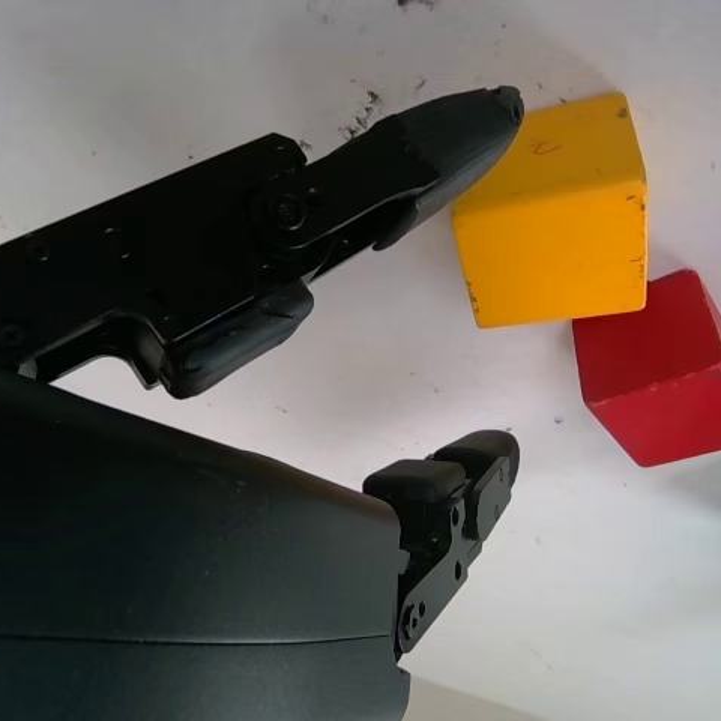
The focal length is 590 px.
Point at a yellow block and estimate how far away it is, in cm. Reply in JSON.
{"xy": [553, 212], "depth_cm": 15.2}
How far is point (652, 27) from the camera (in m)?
0.155
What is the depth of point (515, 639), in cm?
51.6
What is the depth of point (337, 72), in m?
0.179
